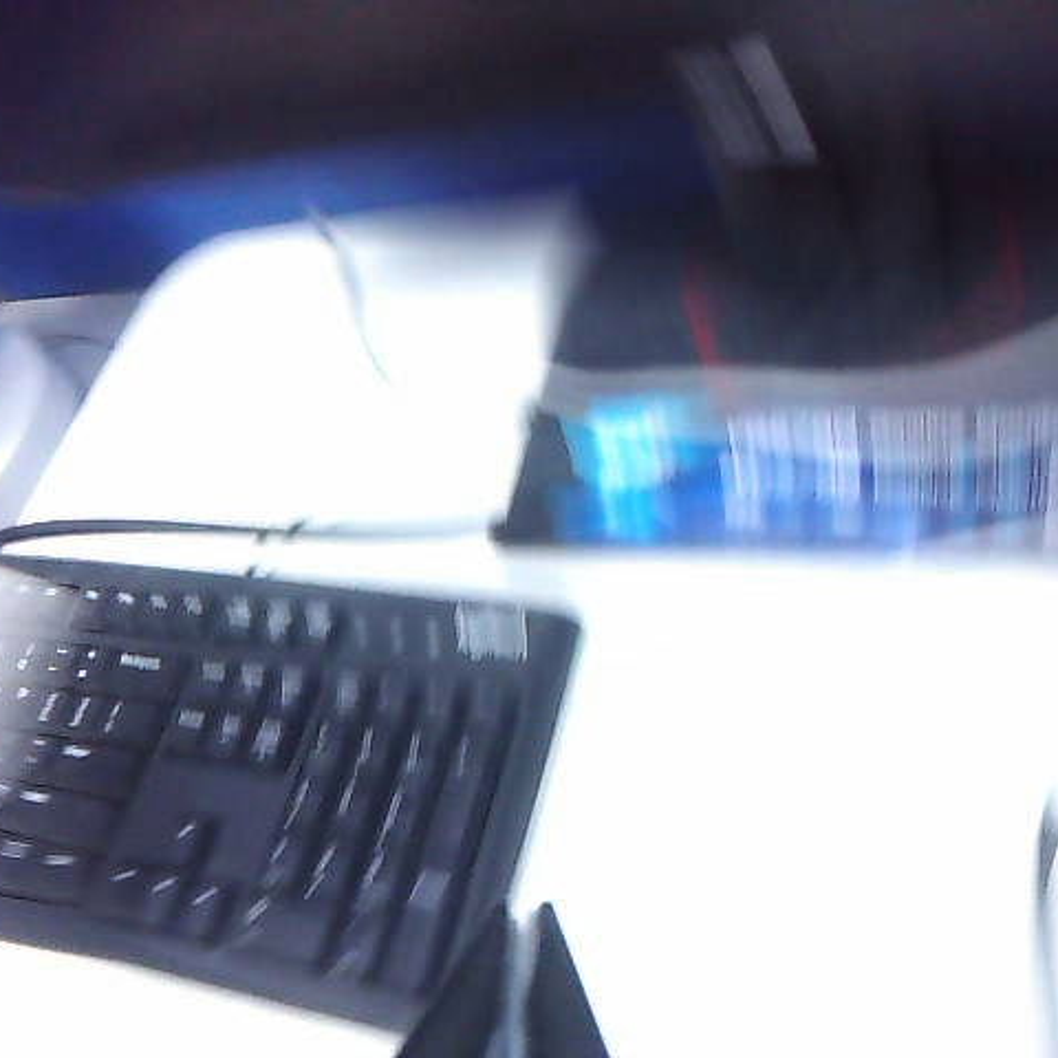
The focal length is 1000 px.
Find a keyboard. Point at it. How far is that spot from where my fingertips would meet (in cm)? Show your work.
Where the fingertips would meet: pixel (520, 915), depth ≈ 9.6 cm
Keyboard: pixel (261, 787), depth ≈ 34.7 cm
Forward = object depth − fingertip depth = 34.7 − 9.6 = 25.1 cm
Right of the fingertips ≈ -11.3 cm
Down from the fingertips ≈ 5.3 cm
Straight-line distance = √(forward² + right² + down²) = √(25.1² + (-11.3)² + 5.3²) = 28.0 cm
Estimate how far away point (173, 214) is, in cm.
59.4
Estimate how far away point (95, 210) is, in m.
0.61
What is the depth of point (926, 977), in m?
0.26
